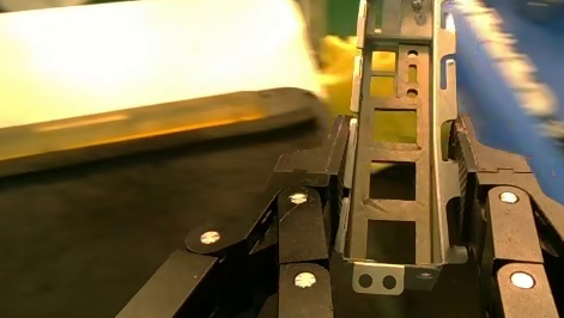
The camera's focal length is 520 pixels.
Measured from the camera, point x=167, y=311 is 3 in away.
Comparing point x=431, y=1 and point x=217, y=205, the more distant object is point x=217, y=205.
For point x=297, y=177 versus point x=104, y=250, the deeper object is point x=104, y=250.
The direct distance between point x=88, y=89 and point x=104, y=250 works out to 9 in.
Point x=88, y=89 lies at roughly 26 in from the camera.
